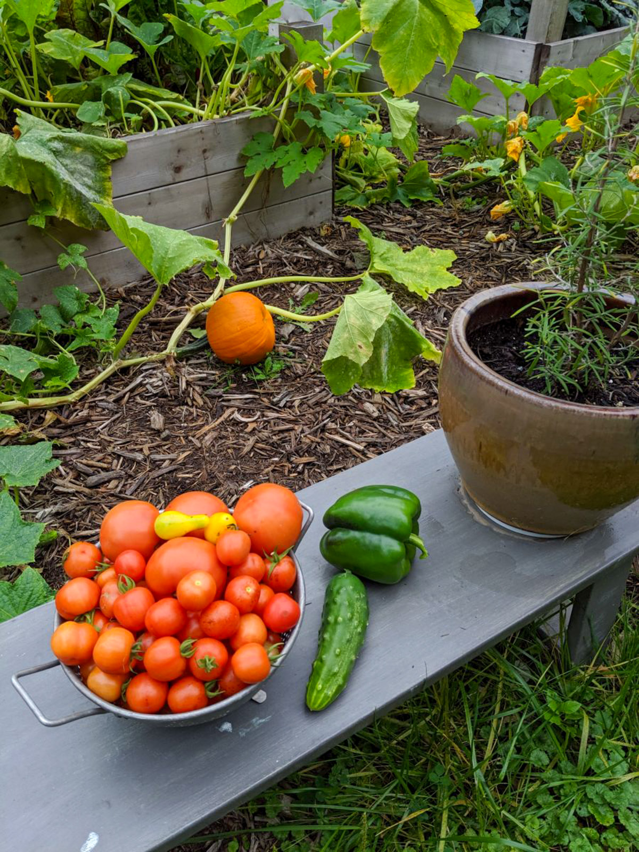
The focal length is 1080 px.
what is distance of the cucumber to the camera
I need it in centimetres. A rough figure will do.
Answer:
97 centimeters
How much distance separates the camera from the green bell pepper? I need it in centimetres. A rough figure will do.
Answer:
102 centimeters
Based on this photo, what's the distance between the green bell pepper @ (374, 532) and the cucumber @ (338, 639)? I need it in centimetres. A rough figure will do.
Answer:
11 centimeters
